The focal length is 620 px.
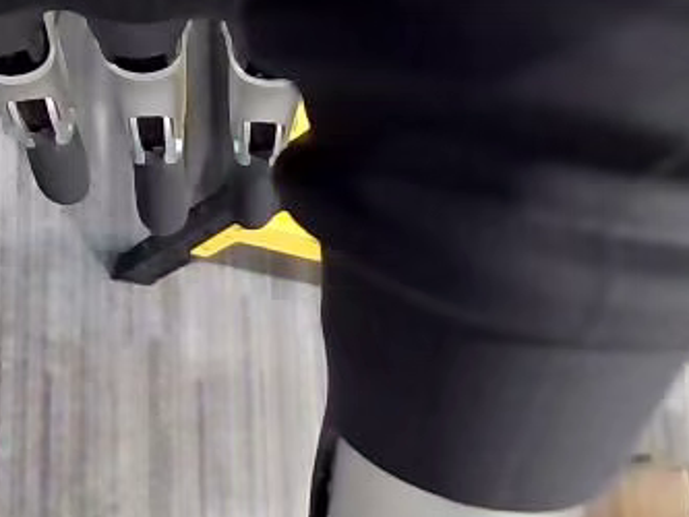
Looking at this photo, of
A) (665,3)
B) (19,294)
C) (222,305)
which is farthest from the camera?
(222,305)

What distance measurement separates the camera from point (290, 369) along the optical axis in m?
0.805

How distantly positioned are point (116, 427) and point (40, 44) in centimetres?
58.6

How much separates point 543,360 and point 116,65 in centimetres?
11.5

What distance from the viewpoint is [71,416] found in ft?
1.961

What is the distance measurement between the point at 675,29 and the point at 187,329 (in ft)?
2.324

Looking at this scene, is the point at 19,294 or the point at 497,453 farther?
the point at 19,294

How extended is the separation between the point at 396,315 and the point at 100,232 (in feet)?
2.227

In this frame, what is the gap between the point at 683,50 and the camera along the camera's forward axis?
4.4cm

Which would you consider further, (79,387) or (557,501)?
(79,387)

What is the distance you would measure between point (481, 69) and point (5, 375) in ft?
2.081

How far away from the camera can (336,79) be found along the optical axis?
0.050m

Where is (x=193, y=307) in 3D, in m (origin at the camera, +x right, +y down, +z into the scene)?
(-0.182, 0.058, 0.728)

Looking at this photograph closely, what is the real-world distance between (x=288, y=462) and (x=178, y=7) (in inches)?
29.57

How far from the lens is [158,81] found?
13.4 centimetres

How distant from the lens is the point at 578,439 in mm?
53

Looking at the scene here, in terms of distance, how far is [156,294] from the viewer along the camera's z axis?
69.7cm

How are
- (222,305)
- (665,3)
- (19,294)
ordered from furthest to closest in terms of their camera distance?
(222,305) → (19,294) → (665,3)

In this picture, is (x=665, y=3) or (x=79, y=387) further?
(x=79, y=387)

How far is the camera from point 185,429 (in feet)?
2.224

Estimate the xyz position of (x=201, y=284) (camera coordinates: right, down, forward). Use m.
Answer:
(-0.176, 0.032, 0.745)

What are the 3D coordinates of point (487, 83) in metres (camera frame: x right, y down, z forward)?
(0.009, -0.012, 0.045)

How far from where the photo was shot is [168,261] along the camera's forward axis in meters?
0.658
